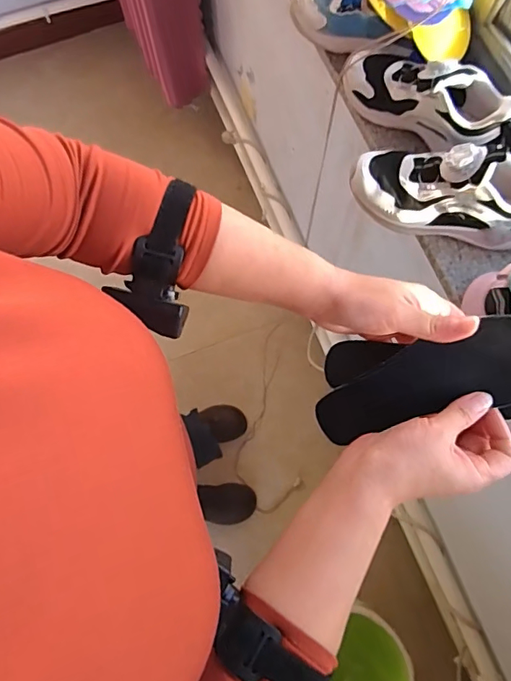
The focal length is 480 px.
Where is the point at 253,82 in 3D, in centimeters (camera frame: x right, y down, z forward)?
(-0.5, -63.0, 113.9)

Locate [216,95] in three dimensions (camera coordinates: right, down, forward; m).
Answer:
(-0.118, -0.735, 1.399)

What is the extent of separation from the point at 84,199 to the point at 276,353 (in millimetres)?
1102

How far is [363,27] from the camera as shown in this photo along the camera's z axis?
0.57 m

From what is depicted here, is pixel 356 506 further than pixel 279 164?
No

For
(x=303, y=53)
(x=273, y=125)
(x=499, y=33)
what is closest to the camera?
(x=499, y=33)

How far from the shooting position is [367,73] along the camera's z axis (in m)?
0.56

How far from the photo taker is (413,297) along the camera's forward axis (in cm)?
36.4

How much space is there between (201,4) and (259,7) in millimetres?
185

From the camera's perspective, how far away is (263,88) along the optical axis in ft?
3.72

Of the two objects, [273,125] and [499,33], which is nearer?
[499,33]

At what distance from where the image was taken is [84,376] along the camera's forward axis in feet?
0.72

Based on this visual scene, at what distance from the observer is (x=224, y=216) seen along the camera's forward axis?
1.177ft

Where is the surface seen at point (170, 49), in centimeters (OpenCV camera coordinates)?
(-22.9, -78.7, 125.4)

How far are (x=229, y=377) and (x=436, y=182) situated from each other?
0.95m

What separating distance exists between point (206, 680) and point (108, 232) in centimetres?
30.1

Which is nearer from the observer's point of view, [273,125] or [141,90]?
[273,125]

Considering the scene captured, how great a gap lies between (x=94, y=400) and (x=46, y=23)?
1829 millimetres

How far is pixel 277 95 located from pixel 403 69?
2.146 feet

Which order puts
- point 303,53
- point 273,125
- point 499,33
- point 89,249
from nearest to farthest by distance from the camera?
point 89,249, point 499,33, point 303,53, point 273,125

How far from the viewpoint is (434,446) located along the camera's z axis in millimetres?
347

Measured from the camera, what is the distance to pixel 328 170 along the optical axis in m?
0.82

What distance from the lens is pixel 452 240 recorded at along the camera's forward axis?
21.28 inches
